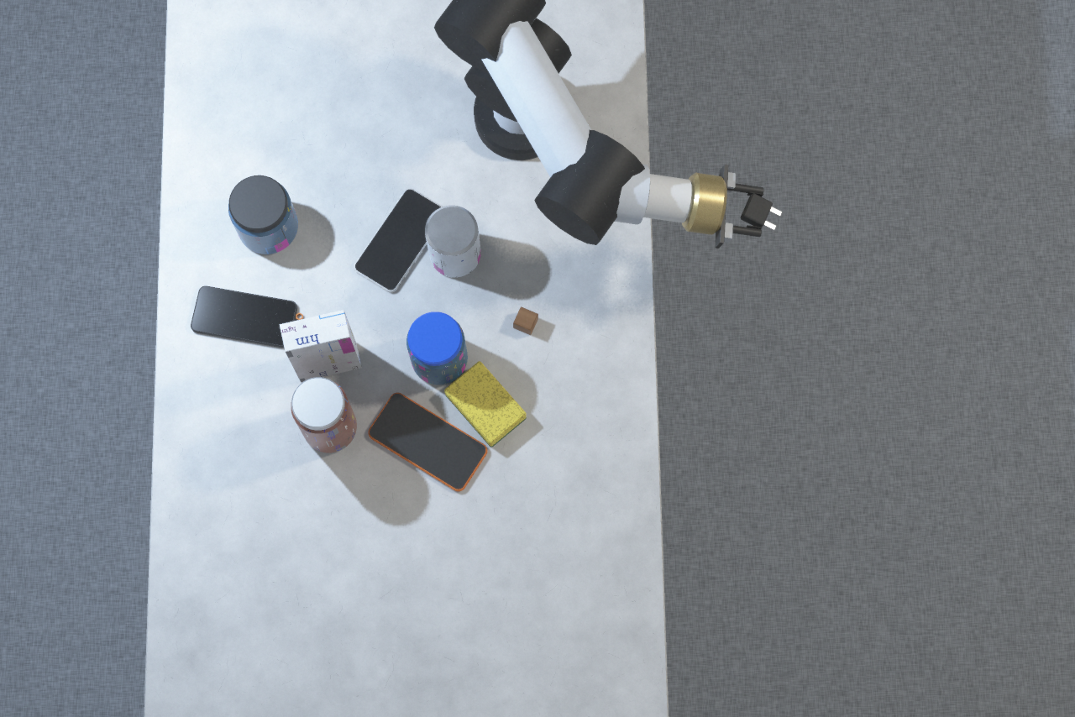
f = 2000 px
What distance separates the box at <321, 345> from the camera in m? Number only.
2.68
What distance separates the spot at pixel <446, 332> from the camera in m? Number only.
2.72
What distance separates the phone at <397, 242> from the camera in m? Number only.
2.87
What distance separates the spot at pixel <212, 332> from the camera in m? Number only.
2.84
What distance separates the jar at <437, 348> from the camera in m? Number only.
2.72
